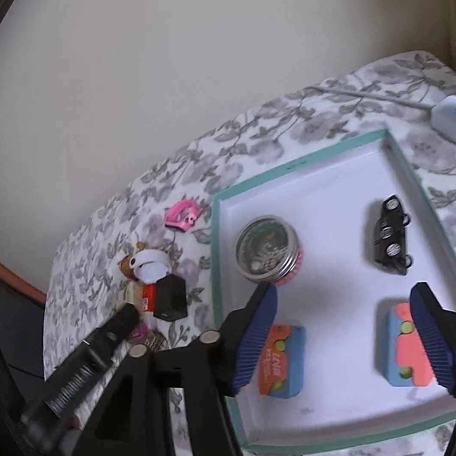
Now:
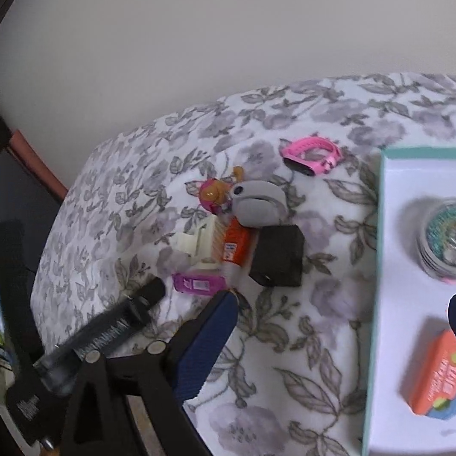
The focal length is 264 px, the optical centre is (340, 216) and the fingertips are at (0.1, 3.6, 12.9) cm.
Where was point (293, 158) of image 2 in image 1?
[169, 223]
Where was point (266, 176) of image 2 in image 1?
[160, 241]
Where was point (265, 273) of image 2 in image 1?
[161, 312]
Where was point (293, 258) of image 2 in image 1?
[175, 297]
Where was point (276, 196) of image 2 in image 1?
[156, 258]
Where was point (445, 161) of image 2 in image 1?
[266, 184]
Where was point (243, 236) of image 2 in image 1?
[151, 290]
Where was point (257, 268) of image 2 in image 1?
[156, 312]
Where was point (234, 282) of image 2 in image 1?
[153, 324]
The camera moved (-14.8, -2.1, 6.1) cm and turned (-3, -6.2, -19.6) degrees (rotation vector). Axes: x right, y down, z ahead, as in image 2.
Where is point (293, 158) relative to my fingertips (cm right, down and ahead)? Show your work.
Same point in image 1: (169, 223)
Lens distortion: too large to triangulate
Depth ≈ 29.0 cm
Right of the camera ≈ -5.4 cm
Down from the camera ≈ -6.5 cm
From the fingertips = (right, down, depth) − fingertips = (-5.4, -6.5, 29.0) − (0.1, 3.6, 12.9) = (-5.5, -10.1, 16.1) cm
Is that point where the fingertips would close? no
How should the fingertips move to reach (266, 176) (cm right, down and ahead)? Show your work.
Same point in image 1: (160, 241)
Lens distortion: too large to triangulate
Depth ≈ 30.6 cm
Right of the camera ≈ -8.9 cm
Down from the camera ≈ -4.8 cm
From the fingertips = (right, down, depth) − fingertips = (-8.9, -4.8, 30.6) − (0.1, 3.6, 12.9) = (-9.0, -8.4, 17.7) cm
Is that point where the fingertips would close? no
